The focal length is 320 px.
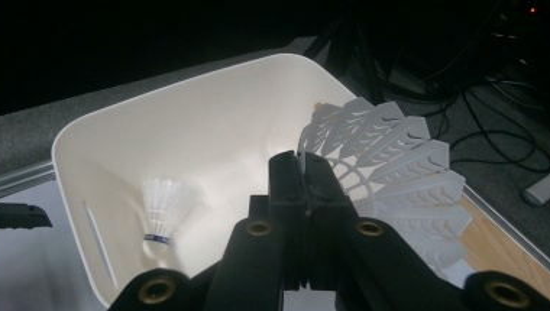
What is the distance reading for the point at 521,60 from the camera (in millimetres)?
1838

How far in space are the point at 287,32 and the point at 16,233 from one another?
4.705 ft

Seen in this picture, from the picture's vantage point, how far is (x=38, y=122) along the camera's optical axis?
123.5 centimetres

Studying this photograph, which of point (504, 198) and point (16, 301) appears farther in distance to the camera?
point (504, 198)

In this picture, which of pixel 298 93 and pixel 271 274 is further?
pixel 298 93

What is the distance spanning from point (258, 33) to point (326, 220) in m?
1.510

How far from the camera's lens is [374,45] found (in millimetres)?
1458

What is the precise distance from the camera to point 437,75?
139.7 cm

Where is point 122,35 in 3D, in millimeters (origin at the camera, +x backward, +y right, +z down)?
(-1135, -560, -441)

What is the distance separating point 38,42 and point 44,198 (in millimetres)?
906

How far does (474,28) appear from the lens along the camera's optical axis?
1.196 m

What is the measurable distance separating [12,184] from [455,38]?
5.714 feet

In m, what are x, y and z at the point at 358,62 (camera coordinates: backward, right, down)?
(-1.532, 0.399, -0.445)

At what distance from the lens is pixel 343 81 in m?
1.617

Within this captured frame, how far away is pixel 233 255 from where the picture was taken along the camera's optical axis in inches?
2.56

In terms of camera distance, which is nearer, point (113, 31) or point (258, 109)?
point (258, 109)

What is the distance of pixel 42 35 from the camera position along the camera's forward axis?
0.988m

